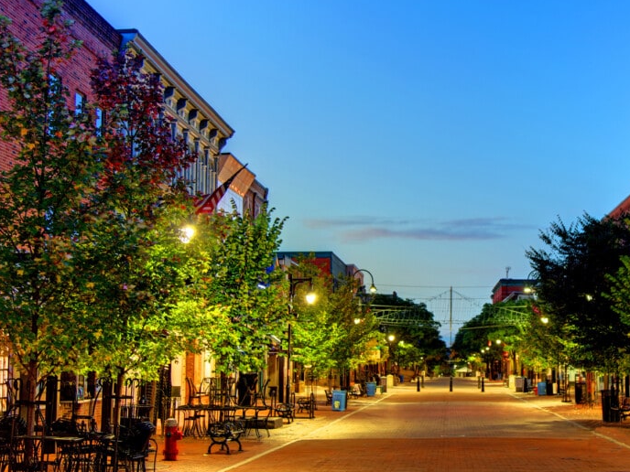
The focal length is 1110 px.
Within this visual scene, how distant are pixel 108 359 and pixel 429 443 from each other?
12.0 m

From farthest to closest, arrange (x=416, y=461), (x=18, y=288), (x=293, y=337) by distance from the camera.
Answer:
(x=293, y=337), (x=416, y=461), (x=18, y=288)

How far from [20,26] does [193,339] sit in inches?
512

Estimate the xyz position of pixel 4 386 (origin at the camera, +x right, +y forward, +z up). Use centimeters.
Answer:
(-789, 2913, -383)

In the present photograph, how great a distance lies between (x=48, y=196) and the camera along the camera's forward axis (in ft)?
58.1

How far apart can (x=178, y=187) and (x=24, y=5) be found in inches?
374

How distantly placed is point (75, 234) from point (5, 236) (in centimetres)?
104

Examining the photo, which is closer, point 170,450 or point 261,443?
point 170,450

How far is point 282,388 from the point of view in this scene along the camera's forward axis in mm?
58017

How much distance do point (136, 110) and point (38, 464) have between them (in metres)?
9.34

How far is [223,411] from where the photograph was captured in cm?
2717

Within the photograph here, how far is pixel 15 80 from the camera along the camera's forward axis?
1812 centimetres

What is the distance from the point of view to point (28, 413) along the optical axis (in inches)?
695

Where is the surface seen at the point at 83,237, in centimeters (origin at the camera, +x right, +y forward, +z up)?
(-368, 1814, -2)

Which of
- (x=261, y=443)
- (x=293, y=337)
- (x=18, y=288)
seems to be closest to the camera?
(x=18, y=288)

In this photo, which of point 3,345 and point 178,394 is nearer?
point 3,345

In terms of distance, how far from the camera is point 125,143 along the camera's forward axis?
2477cm

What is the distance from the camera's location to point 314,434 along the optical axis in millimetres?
31874

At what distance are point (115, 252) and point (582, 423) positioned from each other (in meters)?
22.6

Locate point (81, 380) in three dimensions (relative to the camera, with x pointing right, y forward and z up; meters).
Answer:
(-6.57, 32.23, -4.11)

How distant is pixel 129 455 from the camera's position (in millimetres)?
18510

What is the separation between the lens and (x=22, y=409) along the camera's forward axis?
23.4 metres

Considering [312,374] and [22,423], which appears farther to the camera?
[312,374]
